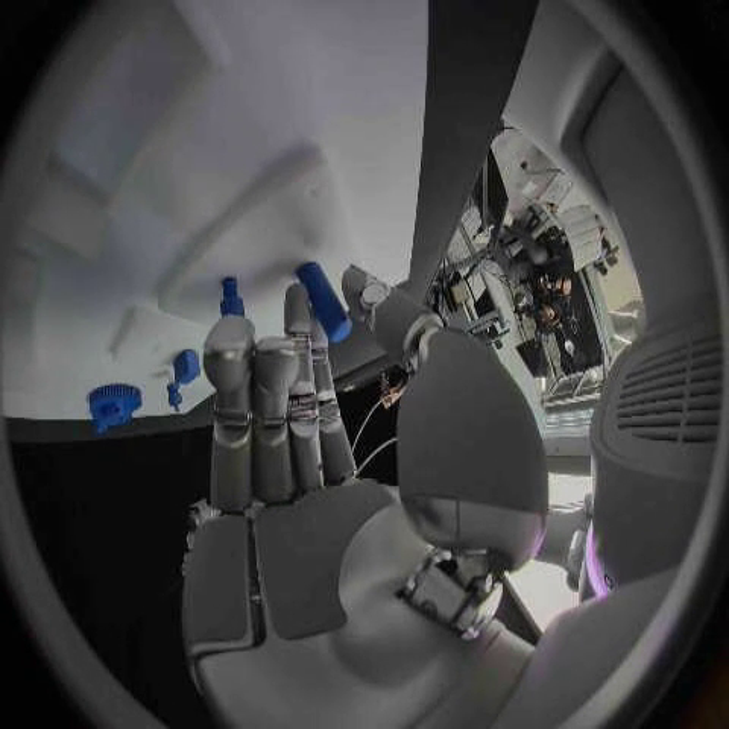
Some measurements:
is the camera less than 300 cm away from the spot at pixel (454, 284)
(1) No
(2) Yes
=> 2
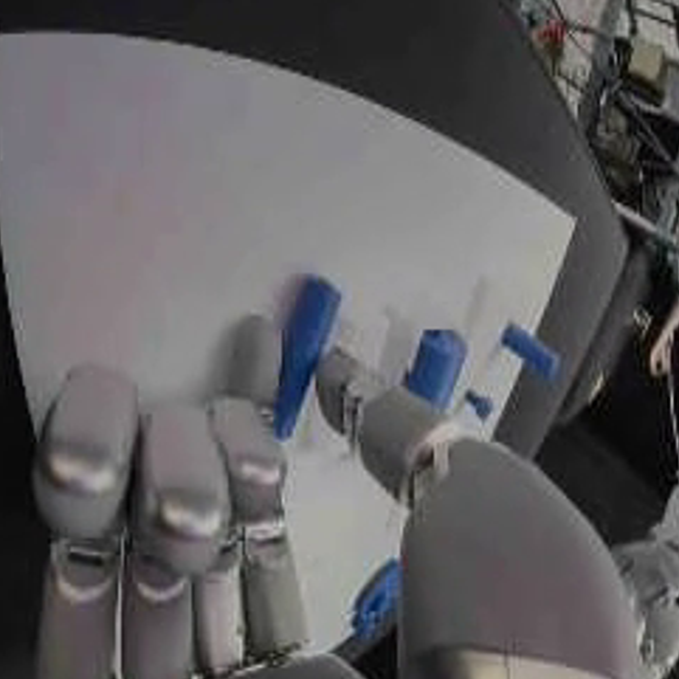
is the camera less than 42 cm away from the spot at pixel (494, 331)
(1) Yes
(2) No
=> 1
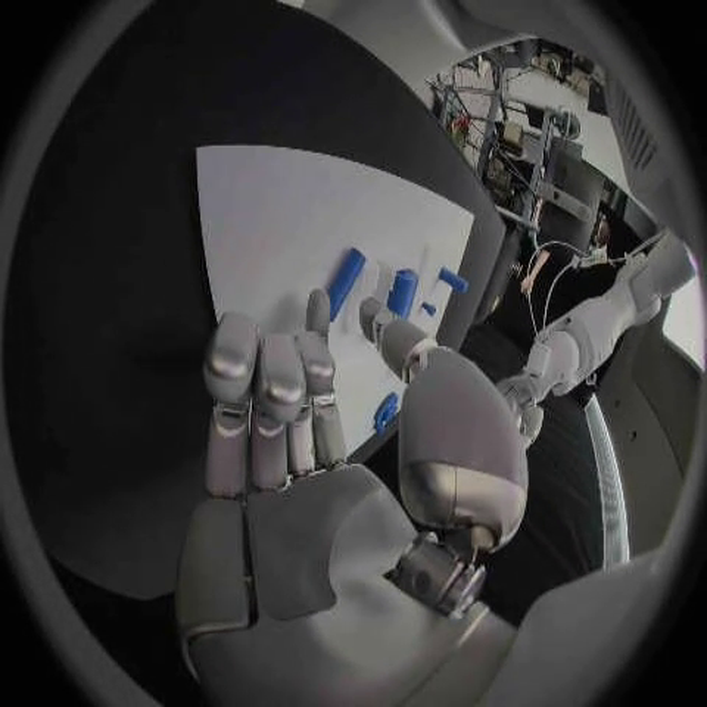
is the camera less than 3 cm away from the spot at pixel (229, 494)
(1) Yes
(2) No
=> 2
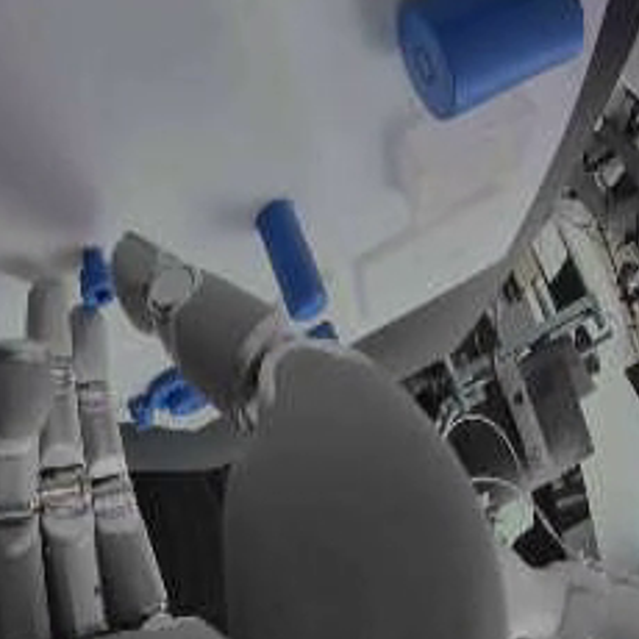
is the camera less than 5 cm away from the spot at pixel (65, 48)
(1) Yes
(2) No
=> 2
